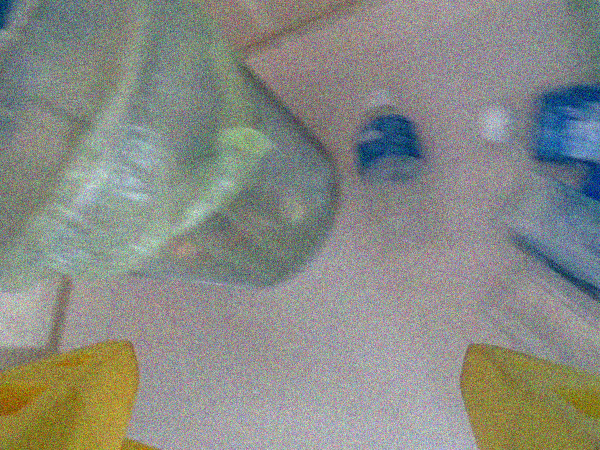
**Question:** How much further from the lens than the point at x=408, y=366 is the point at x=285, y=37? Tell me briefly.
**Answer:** 21.0 cm behind.

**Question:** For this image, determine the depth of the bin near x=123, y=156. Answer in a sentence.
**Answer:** It's 20.1 cm away.

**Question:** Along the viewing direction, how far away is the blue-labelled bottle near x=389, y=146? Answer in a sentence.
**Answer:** It's 37.5 cm away.

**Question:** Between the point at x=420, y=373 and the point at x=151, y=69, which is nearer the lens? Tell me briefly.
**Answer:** Going with the point at x=151, y=69.

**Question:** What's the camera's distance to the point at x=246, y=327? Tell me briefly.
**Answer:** Approximately 48.6 cm.

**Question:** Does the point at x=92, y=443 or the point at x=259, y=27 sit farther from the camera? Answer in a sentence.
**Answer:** That would be the point at x=259, y=27.

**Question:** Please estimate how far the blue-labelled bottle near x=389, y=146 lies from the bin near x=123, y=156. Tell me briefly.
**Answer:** Roughly 24.8 cm.

